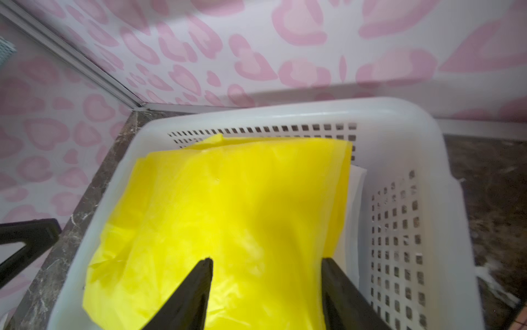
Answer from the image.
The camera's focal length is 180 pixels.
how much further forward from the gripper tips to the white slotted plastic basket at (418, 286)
About 0.7 centimetres along the axis.
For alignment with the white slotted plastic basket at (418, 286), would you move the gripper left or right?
Should be right.
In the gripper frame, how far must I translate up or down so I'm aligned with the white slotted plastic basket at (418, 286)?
It's 2.3 centimetres down.
